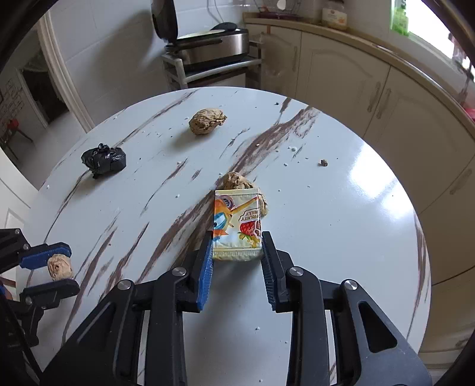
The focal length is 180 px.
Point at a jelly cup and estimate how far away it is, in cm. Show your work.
Location: (237, 227)
Opposite edges: (214, 223), (260, 224)
Apparent size = √((260 − 214)² + (224 − 223)²) = 46 px
True size ≈ 2.9 cm
Depth = focal length × true size ÷ apparent size = 180 × 2.9 ÷ 46 = 11.3 cm
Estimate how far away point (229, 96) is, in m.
0.24
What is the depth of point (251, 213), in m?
0.12
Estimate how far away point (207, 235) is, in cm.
11.1
